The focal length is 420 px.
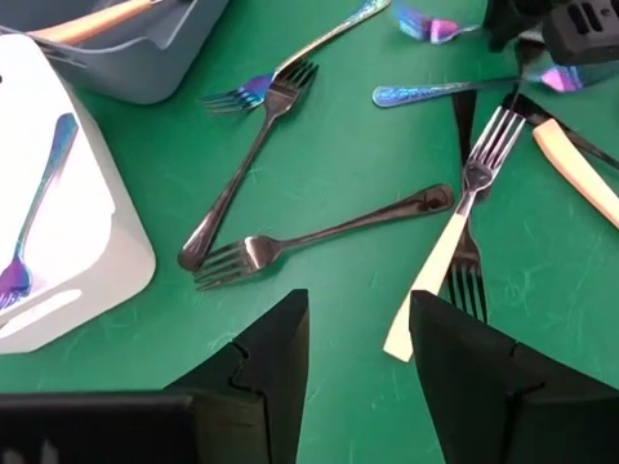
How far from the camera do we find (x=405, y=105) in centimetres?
34.9

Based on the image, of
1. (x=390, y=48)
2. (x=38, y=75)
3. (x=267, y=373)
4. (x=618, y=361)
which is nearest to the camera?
(x=267, y=373)

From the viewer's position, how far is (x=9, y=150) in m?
0.343

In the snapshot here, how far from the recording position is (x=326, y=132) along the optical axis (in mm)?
348

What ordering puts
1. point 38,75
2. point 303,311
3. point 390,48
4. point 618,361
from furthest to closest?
point 390,48, point 38,75, point 618,361, point 303,311

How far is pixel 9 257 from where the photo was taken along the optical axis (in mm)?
321

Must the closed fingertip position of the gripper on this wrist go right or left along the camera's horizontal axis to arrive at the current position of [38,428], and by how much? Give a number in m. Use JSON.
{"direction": "left", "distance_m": 0.037}

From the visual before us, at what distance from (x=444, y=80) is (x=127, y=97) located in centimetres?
26.6

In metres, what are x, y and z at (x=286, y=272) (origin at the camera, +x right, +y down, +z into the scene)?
(-0.016, 0.030, 0.311)

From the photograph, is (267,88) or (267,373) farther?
(267,88)

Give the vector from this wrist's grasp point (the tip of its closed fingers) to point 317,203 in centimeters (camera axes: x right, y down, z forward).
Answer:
(-0.6, -4.3, 21.8)

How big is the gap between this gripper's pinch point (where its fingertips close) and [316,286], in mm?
198

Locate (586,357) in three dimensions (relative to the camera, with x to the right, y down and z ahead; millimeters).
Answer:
(185, 84, 271)

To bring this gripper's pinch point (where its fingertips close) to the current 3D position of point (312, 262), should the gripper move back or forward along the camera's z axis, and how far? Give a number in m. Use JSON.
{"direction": "forward", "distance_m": 0.203}

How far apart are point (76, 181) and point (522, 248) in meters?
0.351

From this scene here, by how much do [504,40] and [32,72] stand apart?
0.374 meters

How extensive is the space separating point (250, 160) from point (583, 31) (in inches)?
9.57

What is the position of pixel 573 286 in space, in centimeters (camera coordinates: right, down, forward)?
(18.6, 3.9, 28.7)

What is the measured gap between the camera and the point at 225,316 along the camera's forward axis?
30.5 centimetres

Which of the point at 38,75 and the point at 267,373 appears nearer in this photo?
the point at 267,373

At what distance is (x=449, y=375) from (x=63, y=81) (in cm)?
34.7

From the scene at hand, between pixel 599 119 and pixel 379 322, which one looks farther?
pixel 599 119

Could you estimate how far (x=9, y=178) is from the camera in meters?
0.342

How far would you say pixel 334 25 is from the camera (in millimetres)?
385

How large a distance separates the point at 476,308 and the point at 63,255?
0.308m

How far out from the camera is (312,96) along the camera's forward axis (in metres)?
0.361

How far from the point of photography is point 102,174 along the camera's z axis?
28.6 cm
